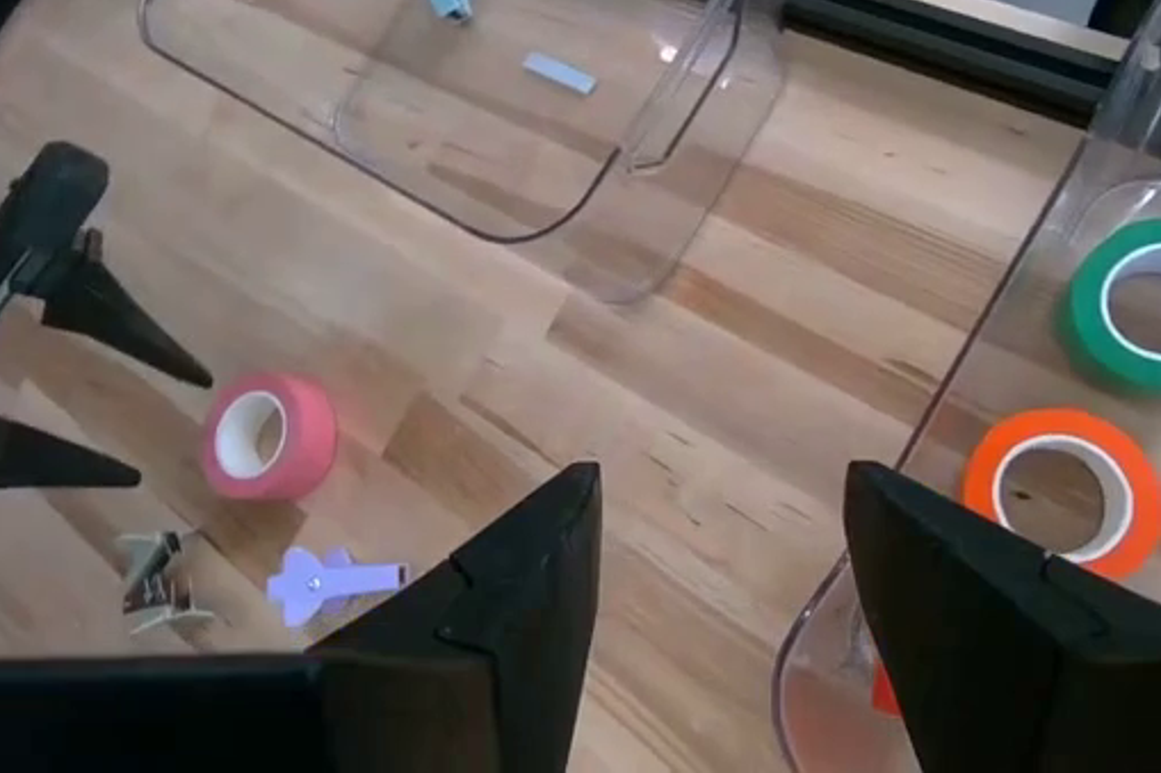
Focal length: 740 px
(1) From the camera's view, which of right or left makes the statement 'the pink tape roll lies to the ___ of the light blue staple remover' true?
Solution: Left
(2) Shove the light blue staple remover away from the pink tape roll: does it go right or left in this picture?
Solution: Right
